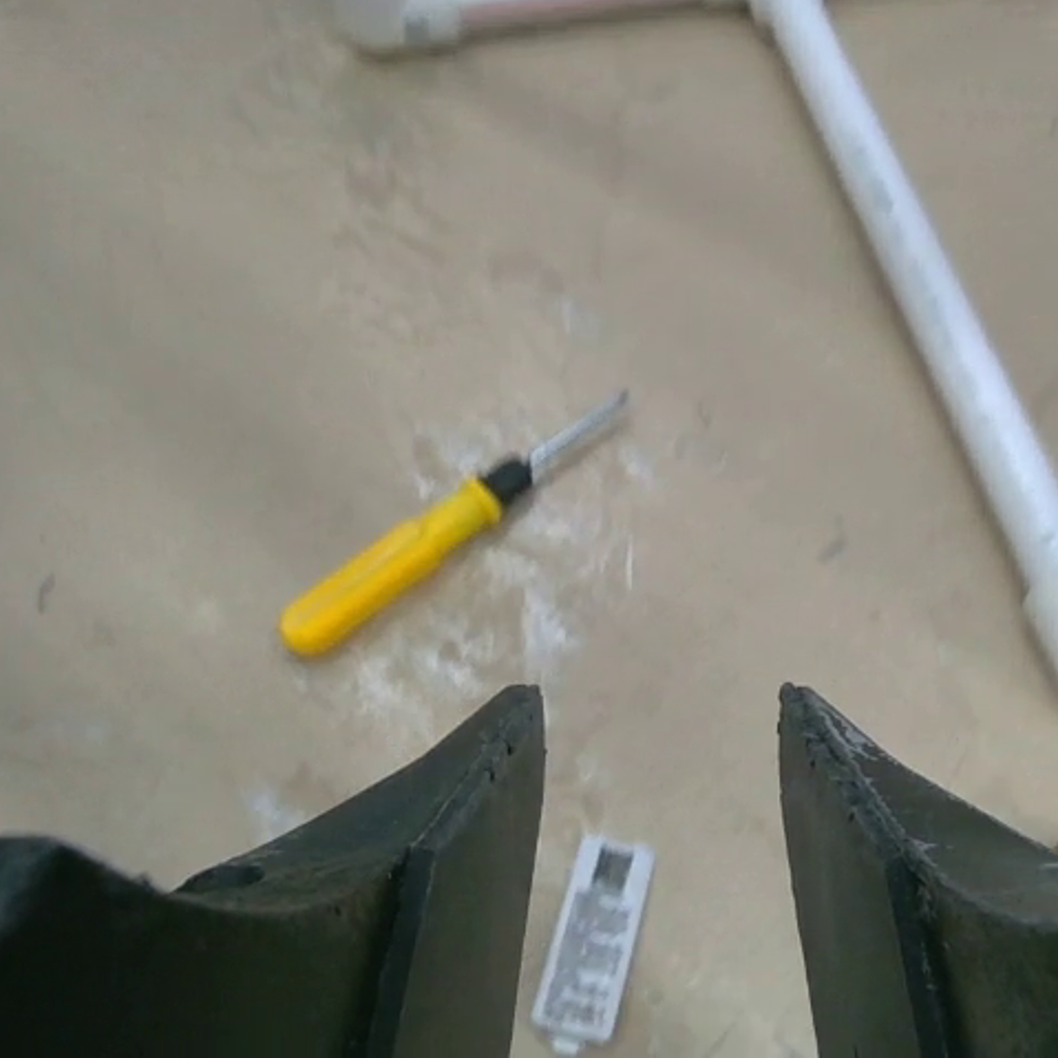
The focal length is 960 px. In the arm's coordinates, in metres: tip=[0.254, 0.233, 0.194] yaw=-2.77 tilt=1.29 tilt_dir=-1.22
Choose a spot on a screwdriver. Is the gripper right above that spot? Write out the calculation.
Screwdriver: pixel (392, 566)
Going straight down, the gripper lands at: (630, 875)
Gap right in the image: about -0.081 m
Gap up in the image: about 0.094 m
Image right, in the arm's axes = (cos(yaw), sin(yaw)) = (cos(-2.77), sin(-2.77)) = (-0.932, -0.363)
Image up, in the arm's axes = (-sin(yaw), cos(yaw)) = (0.363, -0.932)
Move = gap right * image right + gap up * image up = -0.081 * (-0.932, -0.363) + 0.094 * (0.363, -0.932) = (0.110, -0.058) m
New position = tip + move = (0.254, 0.233) + (0.110, -0.058) = (0.364, 0.175) m
Distance to move = sqrt(0.110^2 + (-0.058)^2) = 0.124 m
Lined up (within 0.02 m)? 0.124 >= 0.02, so no
